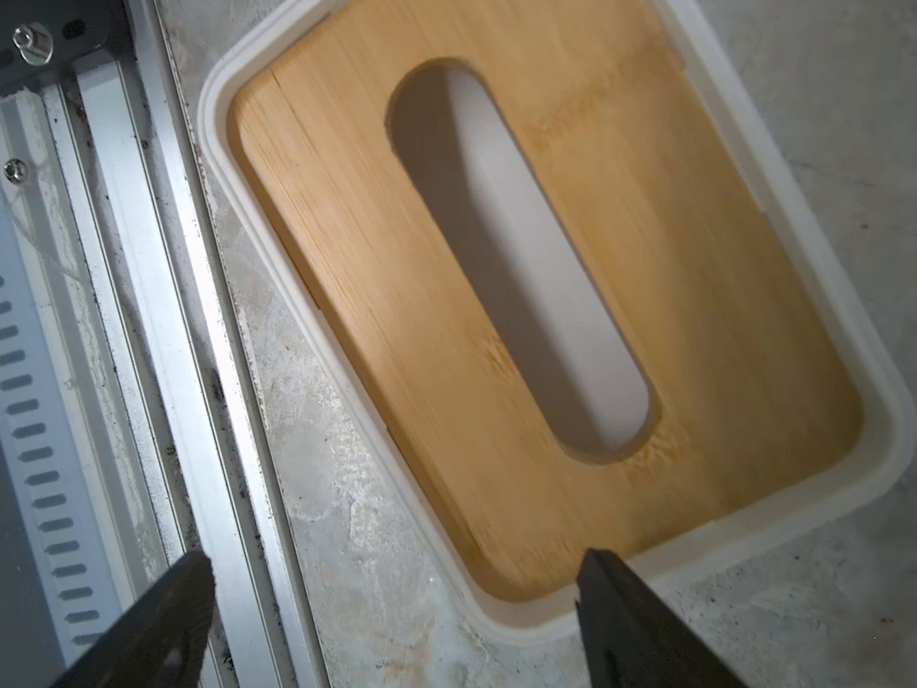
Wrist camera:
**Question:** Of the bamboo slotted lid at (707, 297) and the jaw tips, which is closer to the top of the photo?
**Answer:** the bamboo slotted lid at (707, 297)

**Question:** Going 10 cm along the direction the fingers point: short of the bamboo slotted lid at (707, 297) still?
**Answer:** no

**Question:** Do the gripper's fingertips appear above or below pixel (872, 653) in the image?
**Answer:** above

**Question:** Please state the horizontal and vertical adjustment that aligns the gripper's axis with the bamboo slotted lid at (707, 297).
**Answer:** right: 98 mm, up: 25 mm

